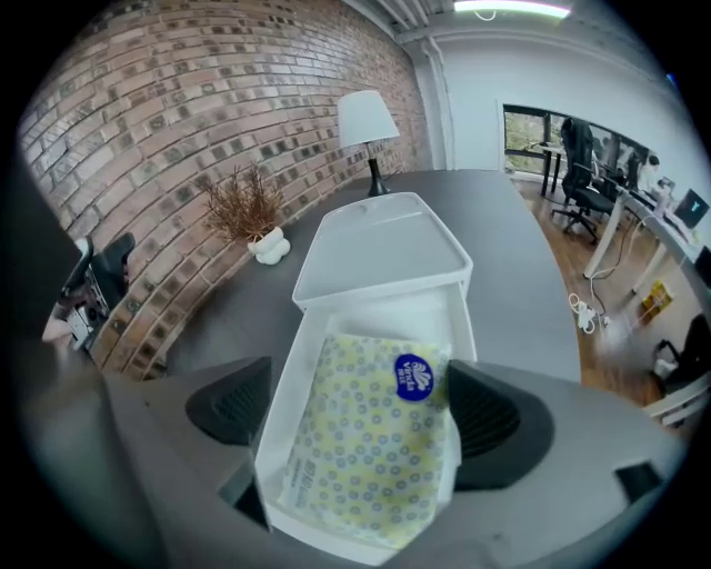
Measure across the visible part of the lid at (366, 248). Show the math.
True span ≈ 19.4 cm
Opposite edges: (306, 258), (451, 234)
Span in pixels = √((451 - 306)² + (258 - 234)²) = 147 px
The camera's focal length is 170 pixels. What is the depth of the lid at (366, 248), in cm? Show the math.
Distance = focal length × true span / span in pixels = 170 × 19.4 / 147 = 22.4 cm
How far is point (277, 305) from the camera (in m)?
0.314
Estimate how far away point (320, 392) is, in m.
0.097
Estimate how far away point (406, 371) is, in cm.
8.8
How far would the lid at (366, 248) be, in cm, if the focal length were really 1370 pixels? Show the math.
Distance = focal length × true span / span in pixels = 1370 × 19.4 / 147 = 180.8 cm
